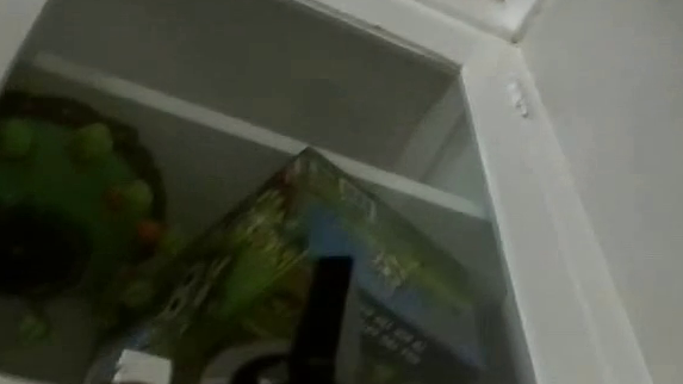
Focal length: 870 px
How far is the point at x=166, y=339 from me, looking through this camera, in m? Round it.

Somewhere near 0.67 metres.

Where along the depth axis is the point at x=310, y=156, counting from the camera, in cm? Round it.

Maybe 70 centimetres.

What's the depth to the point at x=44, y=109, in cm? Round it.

The point at x=44, y=109 sits about 66 centimetres away.

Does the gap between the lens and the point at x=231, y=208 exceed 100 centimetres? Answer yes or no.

no

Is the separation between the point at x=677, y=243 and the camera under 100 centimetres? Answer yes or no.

yes

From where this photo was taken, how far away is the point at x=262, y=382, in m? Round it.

Roughly 0.12 metres.

